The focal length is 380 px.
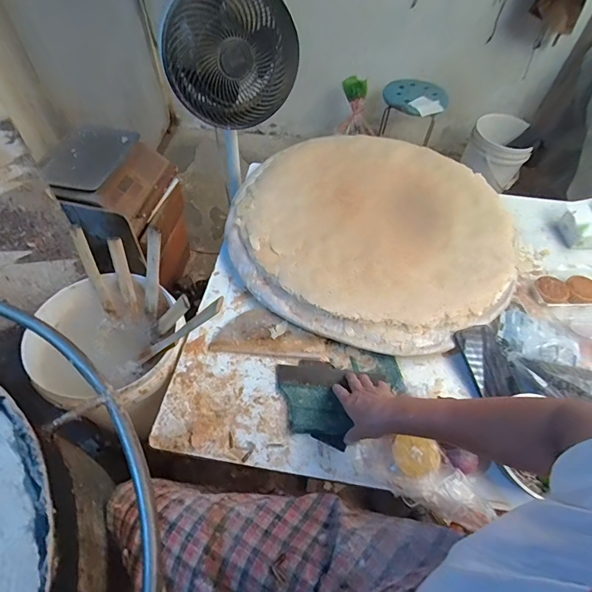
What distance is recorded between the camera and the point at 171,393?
2.208 ft

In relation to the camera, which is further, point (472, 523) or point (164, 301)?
point (164, 301)

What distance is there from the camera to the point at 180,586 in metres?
0.47

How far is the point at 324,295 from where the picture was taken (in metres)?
0.75

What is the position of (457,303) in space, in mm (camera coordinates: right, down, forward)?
(320, 15, 746)

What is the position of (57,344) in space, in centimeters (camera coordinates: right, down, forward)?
(-33.5, 6.8, 52.7)

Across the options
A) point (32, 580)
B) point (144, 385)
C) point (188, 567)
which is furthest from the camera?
point (144, 385)

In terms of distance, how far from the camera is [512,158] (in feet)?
5.66

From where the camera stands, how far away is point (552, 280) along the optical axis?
818 millimetres

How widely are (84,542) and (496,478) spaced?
60.3cm

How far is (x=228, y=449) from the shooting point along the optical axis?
62.3 centimetres

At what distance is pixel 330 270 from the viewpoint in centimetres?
78.7

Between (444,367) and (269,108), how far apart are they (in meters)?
0.69

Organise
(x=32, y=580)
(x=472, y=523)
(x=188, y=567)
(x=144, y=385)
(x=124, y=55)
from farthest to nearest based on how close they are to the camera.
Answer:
1. (x=124, y=55)
2. (x=144, y=385)
3. (x=472, y=523)
4. (x=188, y=567)
5. (x=32, y=580)

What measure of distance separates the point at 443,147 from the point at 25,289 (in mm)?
2173

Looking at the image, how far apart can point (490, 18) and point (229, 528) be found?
213.4cm

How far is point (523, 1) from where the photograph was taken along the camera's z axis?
1.60m

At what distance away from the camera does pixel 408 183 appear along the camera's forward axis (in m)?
0.91

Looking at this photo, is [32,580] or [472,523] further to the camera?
[472,523]

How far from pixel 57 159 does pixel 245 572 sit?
51.13 inches

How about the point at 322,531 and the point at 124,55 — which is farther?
the point at 124,55

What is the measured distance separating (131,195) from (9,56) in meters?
0.53

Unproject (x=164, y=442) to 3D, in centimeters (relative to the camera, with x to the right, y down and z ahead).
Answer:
(-21.6, 24.0, 61.5)
